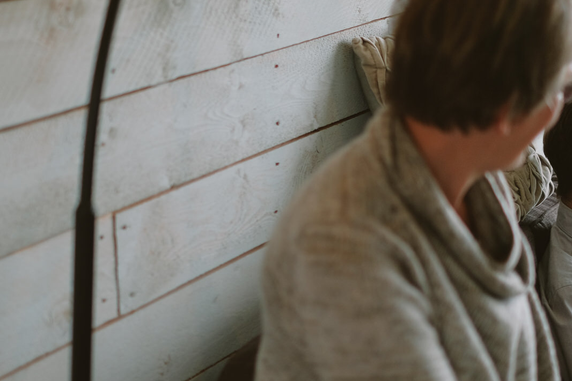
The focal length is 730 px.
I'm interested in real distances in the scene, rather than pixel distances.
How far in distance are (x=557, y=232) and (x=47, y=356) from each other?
109 cm

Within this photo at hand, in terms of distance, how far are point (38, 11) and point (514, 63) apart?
67 cm

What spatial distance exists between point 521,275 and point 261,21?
669 millimetres

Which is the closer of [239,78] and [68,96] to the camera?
[68,96]

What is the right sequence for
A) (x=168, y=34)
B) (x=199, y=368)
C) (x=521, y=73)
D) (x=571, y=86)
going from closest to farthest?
(x=521, y=73) < (x=571, y=86) < (x=168, y=34) < (x=199, y=368)

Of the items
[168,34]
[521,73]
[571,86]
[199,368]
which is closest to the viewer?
[521,73]

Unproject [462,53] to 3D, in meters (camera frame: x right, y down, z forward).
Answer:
(0.18, -0.14, 0.72)

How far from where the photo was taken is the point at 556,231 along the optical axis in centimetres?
161

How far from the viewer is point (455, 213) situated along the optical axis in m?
0.87

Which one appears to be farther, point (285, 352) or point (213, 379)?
point (213, 379)

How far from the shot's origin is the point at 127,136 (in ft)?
3.93

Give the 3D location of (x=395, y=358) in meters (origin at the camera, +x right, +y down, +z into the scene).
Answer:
(0.11, 0.16, 0.70)

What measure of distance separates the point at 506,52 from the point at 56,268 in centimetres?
77

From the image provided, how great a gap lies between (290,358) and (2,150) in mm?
534

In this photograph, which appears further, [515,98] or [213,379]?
[213,379]

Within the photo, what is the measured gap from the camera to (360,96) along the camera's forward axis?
1.59 meters

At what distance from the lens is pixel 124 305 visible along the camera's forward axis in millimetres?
1265

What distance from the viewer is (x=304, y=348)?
76 centimetres

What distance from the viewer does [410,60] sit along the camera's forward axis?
2.52ft

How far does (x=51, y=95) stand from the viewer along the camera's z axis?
1083mm

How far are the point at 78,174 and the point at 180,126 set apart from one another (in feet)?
0.66

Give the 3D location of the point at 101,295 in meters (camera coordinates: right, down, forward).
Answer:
(-0.31, 0.17, 1.22)

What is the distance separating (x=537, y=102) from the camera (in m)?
0.77
